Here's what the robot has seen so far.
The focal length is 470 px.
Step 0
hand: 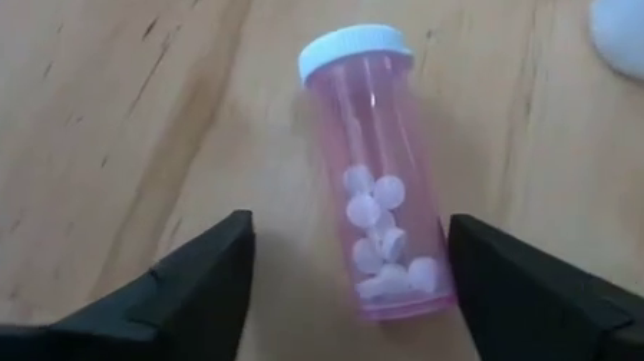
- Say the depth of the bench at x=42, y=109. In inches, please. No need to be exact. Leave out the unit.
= 4
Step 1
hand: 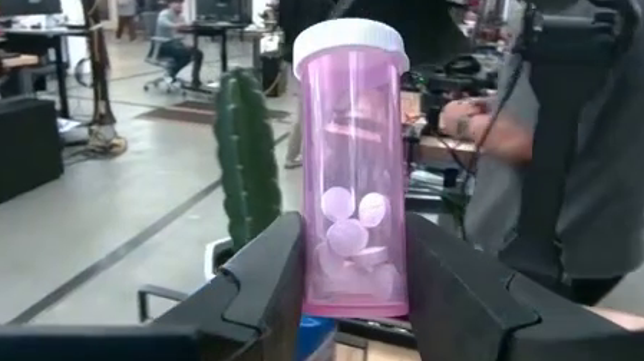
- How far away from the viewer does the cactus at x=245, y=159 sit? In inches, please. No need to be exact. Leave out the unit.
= 19
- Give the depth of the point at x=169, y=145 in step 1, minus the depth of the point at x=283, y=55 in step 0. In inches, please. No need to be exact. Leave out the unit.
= 161
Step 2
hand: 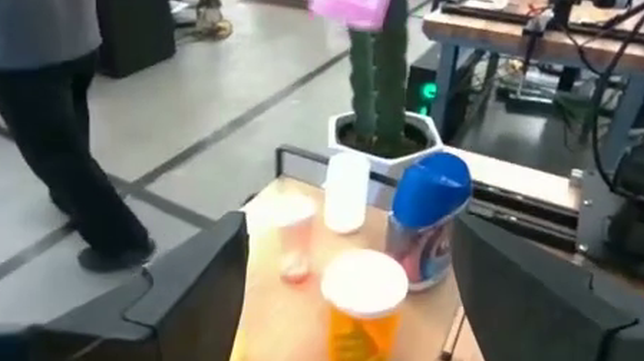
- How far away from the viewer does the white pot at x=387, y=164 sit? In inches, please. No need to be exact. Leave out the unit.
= 19
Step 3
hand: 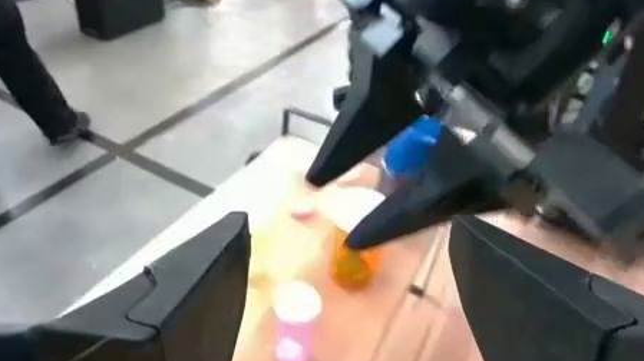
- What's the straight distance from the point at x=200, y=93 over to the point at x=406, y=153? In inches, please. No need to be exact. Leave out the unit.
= 97
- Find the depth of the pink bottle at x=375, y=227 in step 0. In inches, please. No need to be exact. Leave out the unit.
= 4
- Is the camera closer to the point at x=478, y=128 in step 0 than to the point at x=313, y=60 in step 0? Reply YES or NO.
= NO
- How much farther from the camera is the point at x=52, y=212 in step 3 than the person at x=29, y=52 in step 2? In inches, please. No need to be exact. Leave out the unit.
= 25
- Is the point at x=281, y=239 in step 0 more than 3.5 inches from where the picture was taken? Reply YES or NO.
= YES
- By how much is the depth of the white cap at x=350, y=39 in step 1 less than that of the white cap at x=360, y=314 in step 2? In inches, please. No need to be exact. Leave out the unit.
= 6
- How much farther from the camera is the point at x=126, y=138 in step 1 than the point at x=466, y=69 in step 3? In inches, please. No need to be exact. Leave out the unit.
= 163
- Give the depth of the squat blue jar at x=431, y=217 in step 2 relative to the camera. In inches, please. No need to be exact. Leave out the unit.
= 12
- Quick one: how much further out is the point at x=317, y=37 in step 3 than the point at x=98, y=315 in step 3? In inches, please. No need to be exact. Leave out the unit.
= 136
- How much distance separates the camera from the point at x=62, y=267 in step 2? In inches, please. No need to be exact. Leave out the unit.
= 67
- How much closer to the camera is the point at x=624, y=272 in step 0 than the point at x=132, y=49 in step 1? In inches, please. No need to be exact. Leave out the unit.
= 221
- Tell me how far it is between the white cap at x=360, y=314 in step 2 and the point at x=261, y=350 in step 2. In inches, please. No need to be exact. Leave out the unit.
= 3
